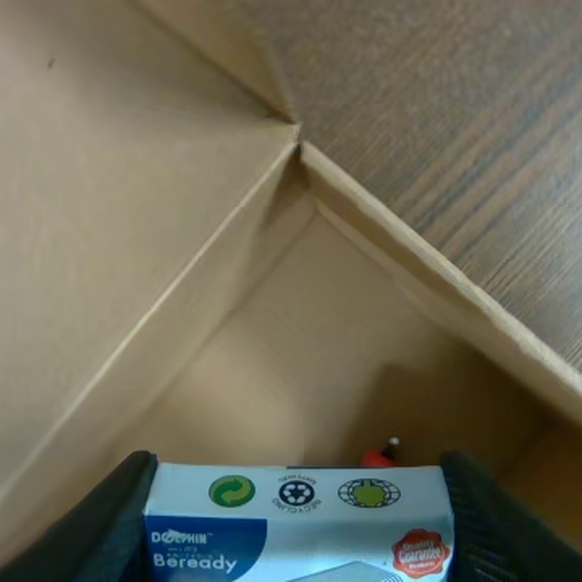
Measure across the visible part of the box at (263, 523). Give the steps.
Actual span ≈ 4.7 cm
Opposite edges: (146, 522), (451, 525)
Span in pixels = √((451 − 146)² + (525 − 522)²) = 305 px
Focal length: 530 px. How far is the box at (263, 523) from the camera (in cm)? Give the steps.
Depth = focal length × actual span / span in pixels = 530 × 4.7 / 305 = 8.2 cm
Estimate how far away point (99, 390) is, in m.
0.138
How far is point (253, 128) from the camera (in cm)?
12.5
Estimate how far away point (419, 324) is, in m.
0.221
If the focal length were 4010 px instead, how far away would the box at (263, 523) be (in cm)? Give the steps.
Depth = focal length × actual span / span in pixels = 4010 × 4.7 / 305 = 61.8 cm
